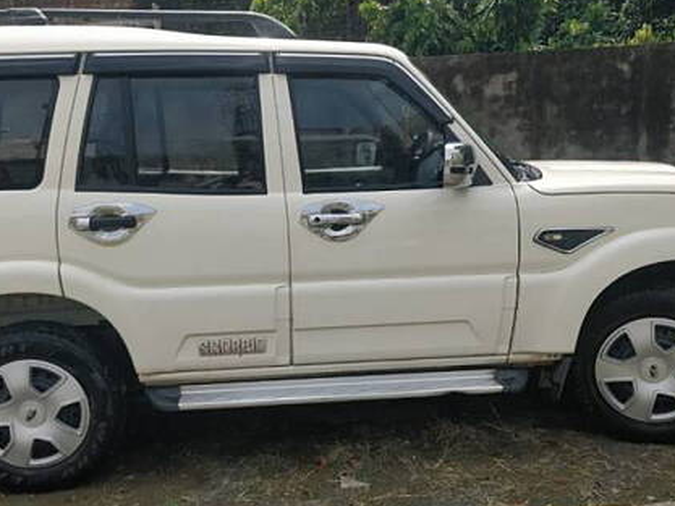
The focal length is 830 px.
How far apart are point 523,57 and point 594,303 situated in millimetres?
5548

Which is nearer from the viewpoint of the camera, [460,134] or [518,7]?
[460,134]

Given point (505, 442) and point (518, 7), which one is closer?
point (505, 442)

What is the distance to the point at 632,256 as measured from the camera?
3868 millimetres

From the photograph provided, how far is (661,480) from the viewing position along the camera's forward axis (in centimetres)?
371

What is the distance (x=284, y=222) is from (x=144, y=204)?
1.99ft

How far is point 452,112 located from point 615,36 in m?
7.60

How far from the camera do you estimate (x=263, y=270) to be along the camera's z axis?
3646 mm

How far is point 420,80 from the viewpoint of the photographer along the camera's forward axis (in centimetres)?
391

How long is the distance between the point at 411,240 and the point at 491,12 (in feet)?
21.9

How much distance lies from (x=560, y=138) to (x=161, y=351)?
255 inches

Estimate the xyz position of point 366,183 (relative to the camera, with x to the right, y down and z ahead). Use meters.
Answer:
(0.13, -0.31, 3.77)

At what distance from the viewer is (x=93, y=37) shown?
3606 mm

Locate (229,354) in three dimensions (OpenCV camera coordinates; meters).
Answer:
(-0.49, 0.46, 3.70)

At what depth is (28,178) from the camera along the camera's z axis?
138 inches

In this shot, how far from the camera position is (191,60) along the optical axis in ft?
12.0

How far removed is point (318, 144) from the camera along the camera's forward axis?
3.76 metres

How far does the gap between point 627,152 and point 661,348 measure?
550cm

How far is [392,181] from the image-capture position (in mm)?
3798

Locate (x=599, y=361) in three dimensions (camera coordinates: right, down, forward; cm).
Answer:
(122, 51, 397)

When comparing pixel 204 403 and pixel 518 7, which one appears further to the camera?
pixel 518 7
